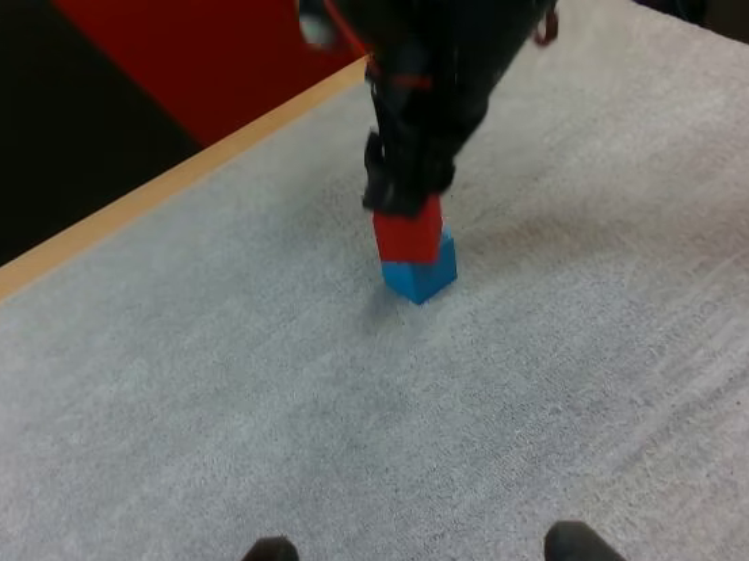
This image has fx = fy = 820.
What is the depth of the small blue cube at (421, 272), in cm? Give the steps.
Physical size ≈ 4.9 cm
Edges: (393, 288), (454, 254)
Size in the image = sqrt((454 - 393)^2 + (288 - 254)^2) = 70 px
Distance = focal length * physical size / size in the image = 820 * 4.9 / 70 = 57.4 cm
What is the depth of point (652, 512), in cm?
45.4
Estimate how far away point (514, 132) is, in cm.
69.0
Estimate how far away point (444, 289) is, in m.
0.584
